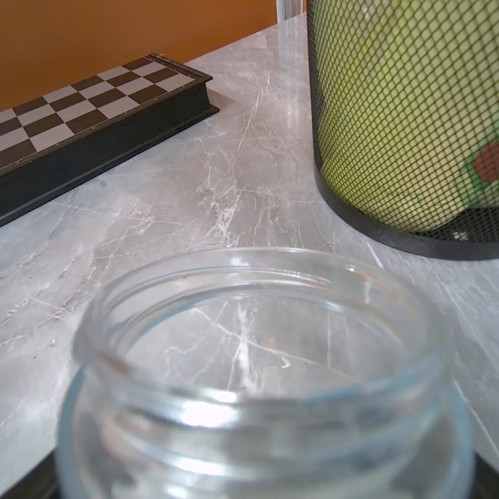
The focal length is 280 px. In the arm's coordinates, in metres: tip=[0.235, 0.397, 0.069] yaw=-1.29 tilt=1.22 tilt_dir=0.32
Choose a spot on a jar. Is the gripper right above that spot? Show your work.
Jar: pixel (263, 380)
Where the gripper would land: (277, 439)
Error right in the image ≈ -0.007 m
Error up in the image ≈ 0.026 m
Image right, in the arm's axes = (cos(yaw), sin(yaw)) = (cos(-1.29), sin(-1.29)) = (0.277, -0.961)
Image up, in the arm's axes = (-sin(yaw), cos(yaw)) = (0.961, 0.277)
Move = error right × image right + error up × image up = -0.007 × (0.277, -0.961) + 0.026 × (0.961, 0.277) = (0.023, 0.014) m
Target = tip + move = (0.235, 0.397) + (0.023, 0.014) = (0.258, 0.411) m
Distance to move = √(0.023² + 0.014²) = 0.027 m
Lined up (within 0.02 m)? 0.027 ≥ 0.02, so no
